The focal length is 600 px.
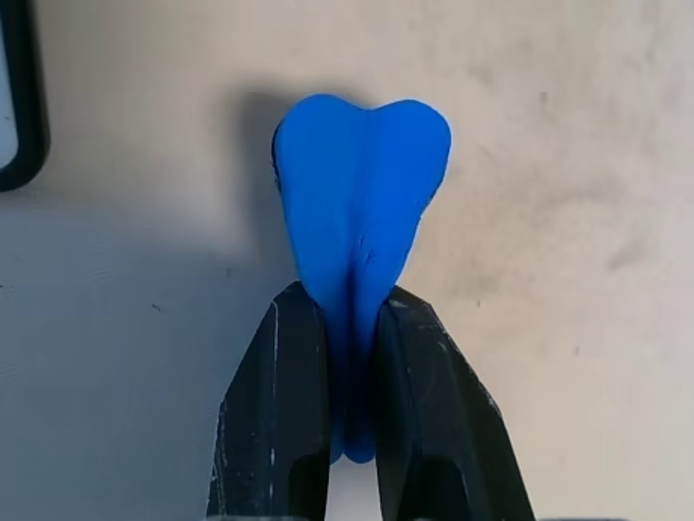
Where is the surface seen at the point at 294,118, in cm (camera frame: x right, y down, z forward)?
(-1.0, -2.6, 11.1)

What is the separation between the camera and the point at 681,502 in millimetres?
145

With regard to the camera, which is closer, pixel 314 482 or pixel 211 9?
pixel 314 482

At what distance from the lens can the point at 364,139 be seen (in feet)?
0.370

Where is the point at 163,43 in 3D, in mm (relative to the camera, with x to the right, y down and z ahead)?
(-40, -47, 126)

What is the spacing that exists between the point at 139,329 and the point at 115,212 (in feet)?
0.085

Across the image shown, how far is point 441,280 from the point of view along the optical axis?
139 mm

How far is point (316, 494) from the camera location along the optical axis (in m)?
0.081

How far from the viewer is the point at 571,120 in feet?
0.468

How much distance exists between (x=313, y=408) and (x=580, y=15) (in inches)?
4.48

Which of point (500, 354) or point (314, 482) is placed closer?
point (314, 482)

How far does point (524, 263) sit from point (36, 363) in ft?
0.364

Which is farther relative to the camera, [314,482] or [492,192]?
[492,192]

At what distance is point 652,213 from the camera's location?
145 millimetres

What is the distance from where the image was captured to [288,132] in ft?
0.361

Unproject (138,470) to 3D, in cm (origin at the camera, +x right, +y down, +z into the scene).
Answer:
(-4.5, 4.5, 12.4)

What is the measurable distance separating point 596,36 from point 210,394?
121mm

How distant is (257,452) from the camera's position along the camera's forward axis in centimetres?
7.8

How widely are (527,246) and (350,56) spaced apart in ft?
0.196

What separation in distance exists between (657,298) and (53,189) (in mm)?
140

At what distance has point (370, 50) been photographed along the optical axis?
135 millimetres
